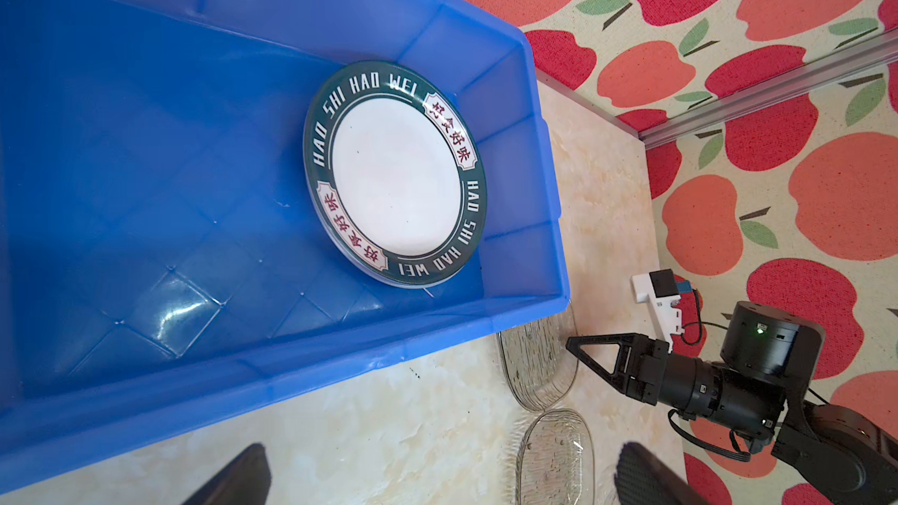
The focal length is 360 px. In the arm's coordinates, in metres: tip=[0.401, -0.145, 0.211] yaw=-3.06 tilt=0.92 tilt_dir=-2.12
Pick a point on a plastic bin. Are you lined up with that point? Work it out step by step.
Plastic bin: pixel (154, 297)
Going straight down, the gripper lands at: (263, 390)
Gap right in the picture: about -0.066 m
Gap up in the picture: about 0.054 m
Picture right, in the arm's axes = (cos(yaw), sin(yaw)) = (cos(-3.06), sin(-3.06)) = (-0.997, -0.082)
Picture up, in the arm's axes = (-sin(yaw), cos(yaw)) = (0.082, -0.997)
Move = gap right * picture right + gap up * picture up = -0.066 * (-0.997, -0.082) + 0.054 * (0.082, -0.997) = (0.070, -0.048) m
Target = tip + move = (0.401, -0.145) + (0.070, -0.048) = (0.471, -0.193) m
Distance to move = sqrt(0.070^2 + (-0.048)^2) = 0.085 m
Lined up (within 0.02 m)? 0.085 >= 0.02, so no
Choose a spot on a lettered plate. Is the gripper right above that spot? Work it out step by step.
Lettered plate: pixel (390, 152)
Going straight down, the gripper lands at: (263, 390)
Gap right in the picture: about 0.078 m
Gap up in the picture: about 0.180 m
Picture right, in the arm's axes = (cos(yaw), sin(yaw)) = (cos(-3.06), sin(-3.06)) = (-0.997, -0.082)
Picture up, in the arm's axes = (-sin(yaw), cos(yaw)) = (0.082, -0.997)
Move = gap right * picture right + gap up * picture up = 0.078 * (-0.997, -0.082) + 0.180 * (0.082, -0.997) = (-0.063, -0.186) m
Target = tip + move = (0.401, -0.145) + (-0.063, -0.186) = (0.338, -0.331) m
Distance to move = sqrt((-0.063)^2 + (-0.186)^2) = 0.196 m
Lined up (within 0.02 m)? 0.196 >= 0.02, so no
